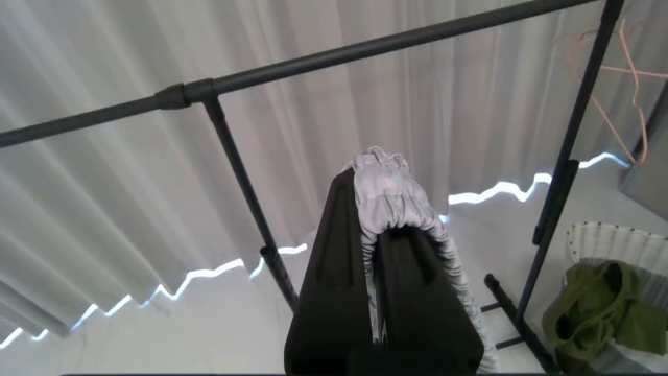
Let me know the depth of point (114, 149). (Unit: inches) about 45.5 inches
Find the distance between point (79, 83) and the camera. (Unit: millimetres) about 991 millimetres
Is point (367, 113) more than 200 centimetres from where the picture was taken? no
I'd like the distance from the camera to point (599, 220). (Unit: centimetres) about 151.4 centimetres
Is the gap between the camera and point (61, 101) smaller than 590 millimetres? no
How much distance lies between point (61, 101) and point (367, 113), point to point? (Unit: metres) about 1.004 metres
